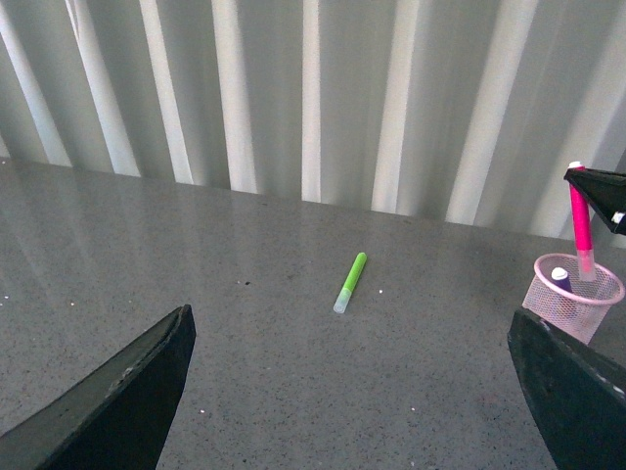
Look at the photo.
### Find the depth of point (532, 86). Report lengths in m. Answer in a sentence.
From where the picture was taken, point (532, 86) is about 0.588 m away.

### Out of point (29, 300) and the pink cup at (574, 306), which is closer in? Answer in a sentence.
Between point (29, 300) and the pink cup at (574, 306), the one that comes first in depth is the pink cup at (574, 306).

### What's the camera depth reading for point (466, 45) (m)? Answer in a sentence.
From the viewpoint of this photo, point (466, 45) is 0.590 m away.

